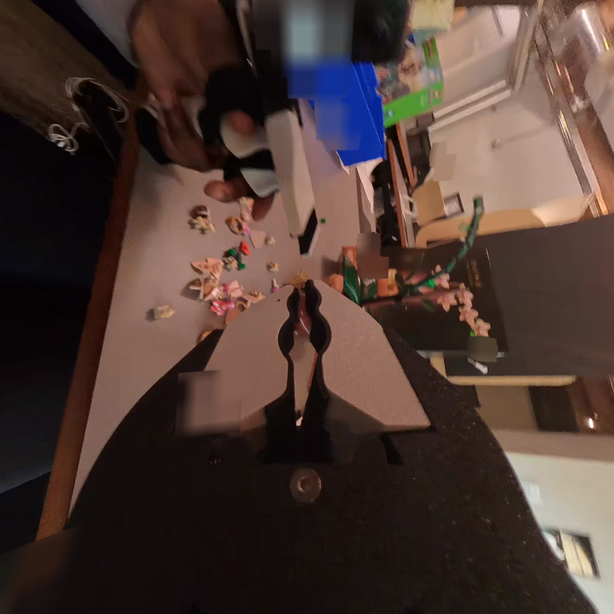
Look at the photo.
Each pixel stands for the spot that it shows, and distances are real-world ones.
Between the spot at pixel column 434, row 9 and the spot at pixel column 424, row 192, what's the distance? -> 1.40 m
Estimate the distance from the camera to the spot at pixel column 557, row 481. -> Its depth is about 3.36 m.
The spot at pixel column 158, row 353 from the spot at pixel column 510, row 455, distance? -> ~5.03 m
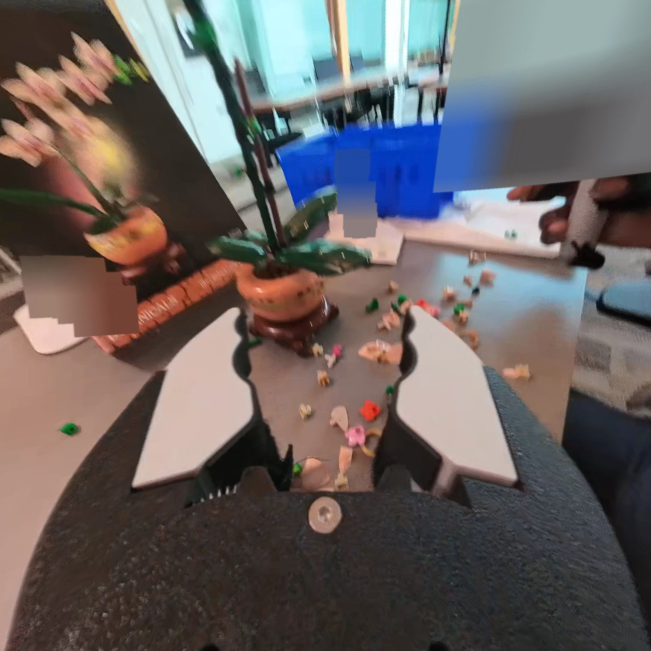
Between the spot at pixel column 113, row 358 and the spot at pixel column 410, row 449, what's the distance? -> 0.33 m
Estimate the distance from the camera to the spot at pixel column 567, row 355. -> Its depth is about 0.22 m.
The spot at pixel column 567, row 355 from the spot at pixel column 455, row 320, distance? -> ~0.09 m
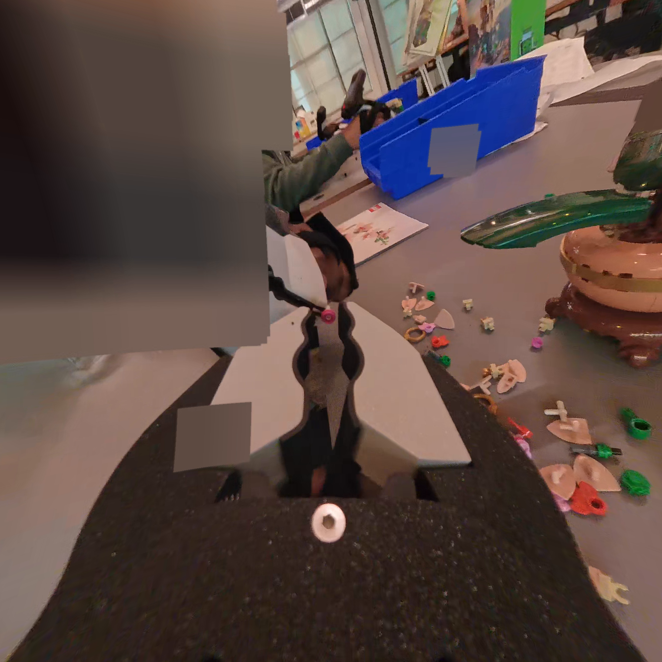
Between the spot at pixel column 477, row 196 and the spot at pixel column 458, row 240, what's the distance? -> 0.12 m
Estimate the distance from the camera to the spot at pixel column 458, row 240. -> Its depth is about 0.35 m.
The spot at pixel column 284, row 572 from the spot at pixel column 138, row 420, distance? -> ~0.17 m
